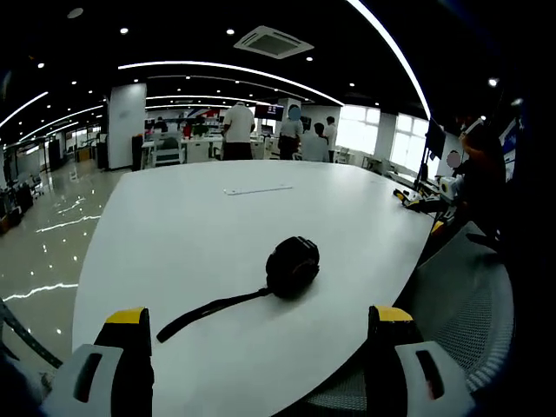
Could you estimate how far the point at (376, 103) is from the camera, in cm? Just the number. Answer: 429.1
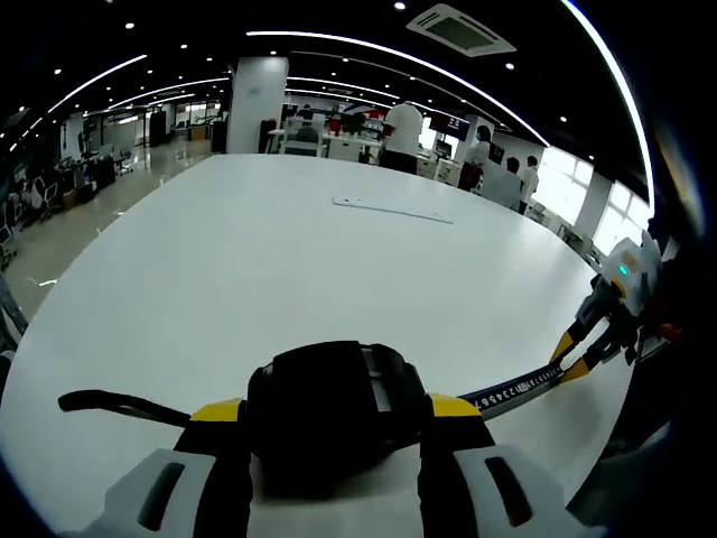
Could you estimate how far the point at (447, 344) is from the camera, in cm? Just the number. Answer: 20.5
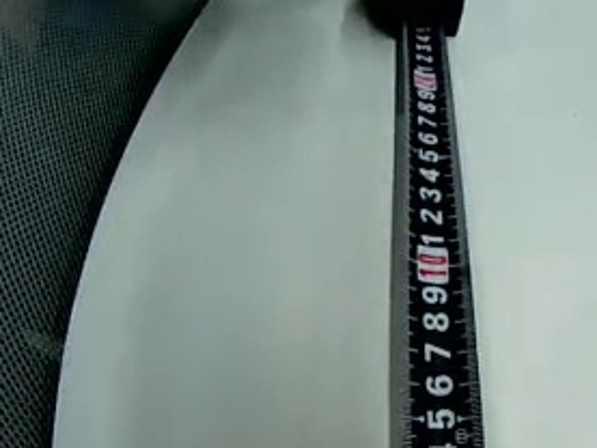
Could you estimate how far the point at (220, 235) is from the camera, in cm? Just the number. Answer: 19.1
